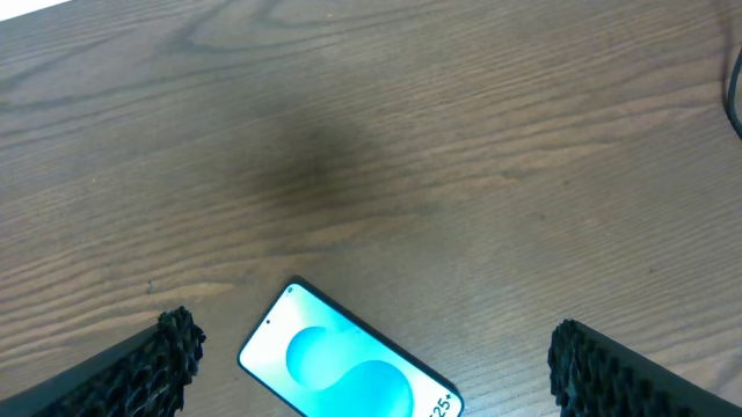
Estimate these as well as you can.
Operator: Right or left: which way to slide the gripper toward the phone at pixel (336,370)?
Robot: Left
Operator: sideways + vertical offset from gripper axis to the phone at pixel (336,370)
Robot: 2.6 centimetres left and 15.4 centimetres down
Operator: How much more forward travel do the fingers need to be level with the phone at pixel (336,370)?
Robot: 12.3 centimetres
